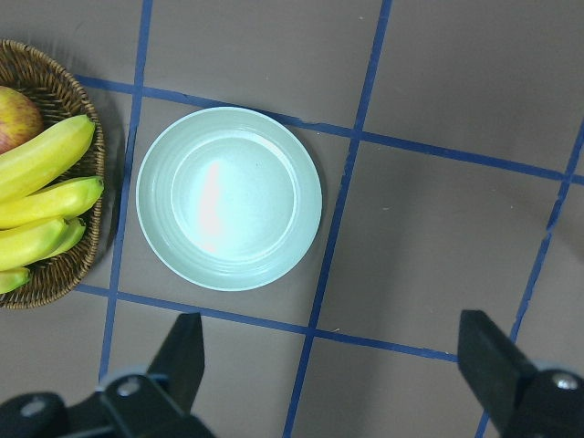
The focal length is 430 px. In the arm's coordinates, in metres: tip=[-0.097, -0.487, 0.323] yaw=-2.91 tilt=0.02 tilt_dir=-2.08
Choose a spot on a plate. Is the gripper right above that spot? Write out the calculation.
Plate: at (230, 196)
Where the gripper would land: (312, 200)
Error right in the image: about -0.090 m
Error up in the image: about 0.004 m
Image right, in the arm's axes = (cos(yaw), sin(yaw)) = (cos(-2.91), sin(-2.91)) = (-0.973, -0.230)
Image up, in the arm's axes = (-sin(yaw), cos(yaw)) = (0.230, -0.973)
Move = error right * image right + error up * image up = -0.090 * (-0.973, -0.230) + 0.004 * (0.230, -0.973) = (0.088, 0.017) m
Target = tip + move = (-0.097, -0.487) + (0.088, 0.017) = (-0.009, -0.470) m
Length of the move = sqrt(0.088^2 + 0.017^2) = 0.090 m
Lined up (within 0.02 m)? 0.090 >= 0.02, so no
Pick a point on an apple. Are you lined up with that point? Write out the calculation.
Apple: at (21, 120)
Where the gripper would land: (312, 200)
Error right in the image: about -0.273 m
Error up in the image: about 0.087 m
Image right, in the arm's axes = (cos(yaw), sin(yaw)) = (cos(-2.91), sin(-2.91)) = (-0.973, -0.230)
Image up, in the arm's axes = (-sin(yaw), cos(yaw)) = (0.230, -0.973)
Move = error right * image right + error up * image up = -0.273 * (-0.973, -0.230) + 0.087 * (0.230, -0.973) = (0.286, -0.022) m
Target = tip + move = (-0.097, -0.487) + (0.286, -0.022) = (0.189, -0.509) m
Length of the move = sqrt(0.286^2 + (-0.022)^2) = 0.287 m
Lined up (within 0.02 m)? 0.287 >= 0.02, so no
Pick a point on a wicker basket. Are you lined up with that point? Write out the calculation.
Wicker basket: at (29, 72)
Where the gripper would land: (312, 200)
Error right in the image: about -0.287 m
Error up in the image: about 0.138 m
Image right, in the arm's axes = (cos(yaw), sin(yaw)) = (cos(-2.91), sin(-2.91)) = (-0.973, -0.230)
Image up, in the arm's axes = (-sin(yaw), cos(yaw)) = (0.230, -0.973)
Move = error right * image right + error up * image up = -0.287 * (-0.973, -0.230) + 0.138 * (0.230, -0.973) = (0.311, -0.068) m
Target = tip + move = (-0.097, -0.487) + (0.311, -0.068) = (0.214, -0.555) m
Length of the move = sqrt(0.311^2 + (-0.068)^2) = 0.318 m
Lined up (within 0.02 m)? 0.318 >= 0.02, so no
